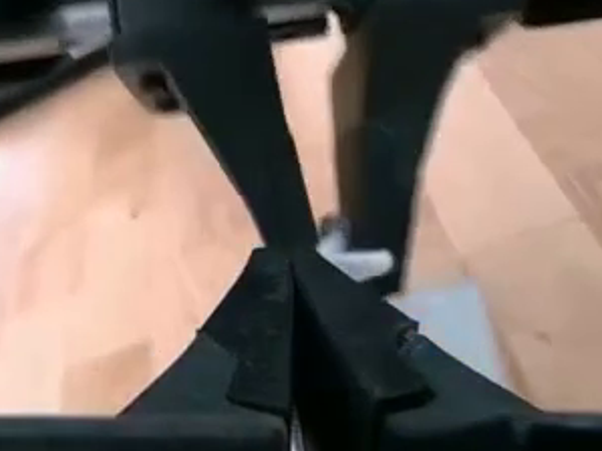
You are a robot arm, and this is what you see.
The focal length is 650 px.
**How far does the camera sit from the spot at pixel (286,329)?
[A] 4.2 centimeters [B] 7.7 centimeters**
[B] 7.7 centimeters

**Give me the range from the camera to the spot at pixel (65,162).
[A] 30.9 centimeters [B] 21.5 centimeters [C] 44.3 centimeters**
[C] 44.3 centimeters

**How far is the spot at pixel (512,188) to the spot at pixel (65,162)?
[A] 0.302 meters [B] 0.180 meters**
[A] 0.302 meters

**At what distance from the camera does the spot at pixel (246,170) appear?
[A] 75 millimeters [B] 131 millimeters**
[B] 131 millimeters

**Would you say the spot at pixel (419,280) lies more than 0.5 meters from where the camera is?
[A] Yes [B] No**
[B] No

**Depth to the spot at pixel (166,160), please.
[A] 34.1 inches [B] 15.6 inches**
[B] 15.6 inches

